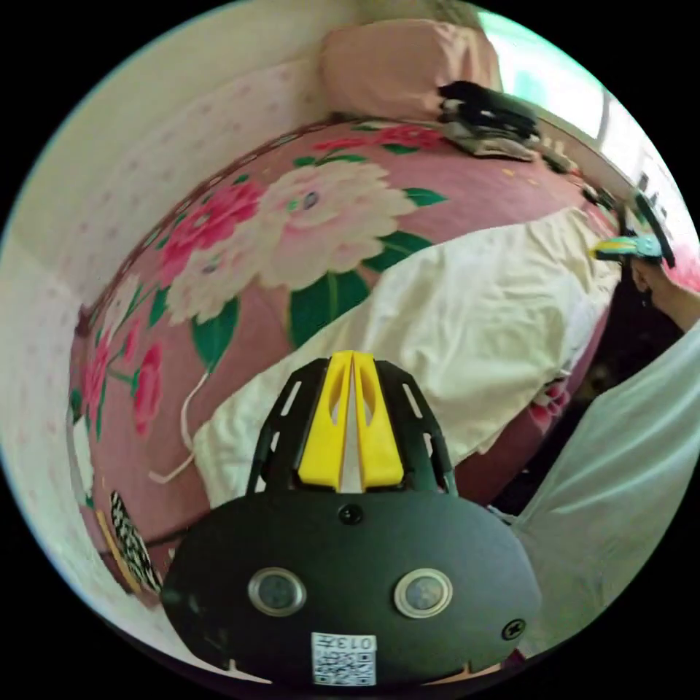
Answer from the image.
What's the length of the vector from the spot at (x=439, y=240) to the spot at (x=232, y=448) in centimetres?
=> 48.9
What's the length of the vector from the spot at (x=294, y=176) to the spot at (x=203, y=466) in centimetres?
=> 89.3
What's the length of the vector from the spot at (x=249, y=418) to the spot at (x=209, y=471) in centimetres?
=> 12.0
